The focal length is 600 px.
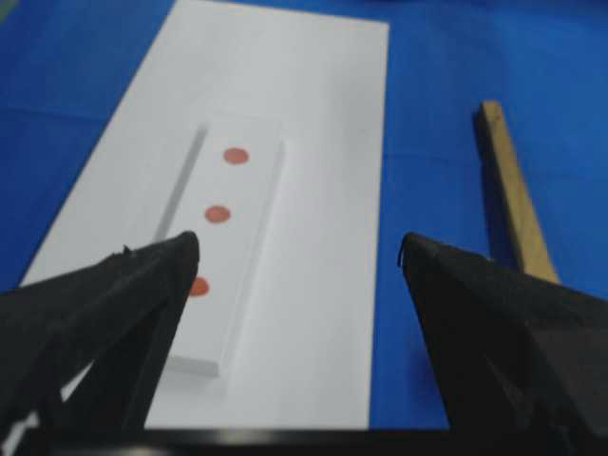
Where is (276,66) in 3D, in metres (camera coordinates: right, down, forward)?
(-0.016, -0.149, 0.574)

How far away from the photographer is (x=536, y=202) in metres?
0.474

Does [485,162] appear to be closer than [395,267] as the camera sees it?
No

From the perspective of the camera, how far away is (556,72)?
597 millimetres

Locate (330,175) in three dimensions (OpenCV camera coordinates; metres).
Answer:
(0.029, -0.039, 0.479)

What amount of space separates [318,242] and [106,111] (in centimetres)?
22.5

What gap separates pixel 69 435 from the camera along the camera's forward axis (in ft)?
0.315

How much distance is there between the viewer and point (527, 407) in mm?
91

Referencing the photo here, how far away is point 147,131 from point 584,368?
1.494 feet

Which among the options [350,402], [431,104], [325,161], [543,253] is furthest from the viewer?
[431,104]

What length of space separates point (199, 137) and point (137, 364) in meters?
0.384

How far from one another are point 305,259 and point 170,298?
0.277 m

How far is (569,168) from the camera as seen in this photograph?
0.503 metres

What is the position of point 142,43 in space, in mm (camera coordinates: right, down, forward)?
(-148, -177, 589)

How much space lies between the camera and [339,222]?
44.6 centimetres

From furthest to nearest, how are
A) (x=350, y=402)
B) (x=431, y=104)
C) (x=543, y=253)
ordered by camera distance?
1. (x=431, y=104)
2. (x=543, y=253)
3. (x=350, y=402)

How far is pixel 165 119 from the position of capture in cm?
51.3

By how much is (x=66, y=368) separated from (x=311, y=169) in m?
0.396

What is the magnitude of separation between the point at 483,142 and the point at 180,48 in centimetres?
29.6

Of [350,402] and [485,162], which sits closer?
[350,402]

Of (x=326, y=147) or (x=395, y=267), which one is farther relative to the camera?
(x=326, y=147)

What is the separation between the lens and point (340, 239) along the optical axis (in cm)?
43.5

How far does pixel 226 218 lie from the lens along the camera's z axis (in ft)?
1.367
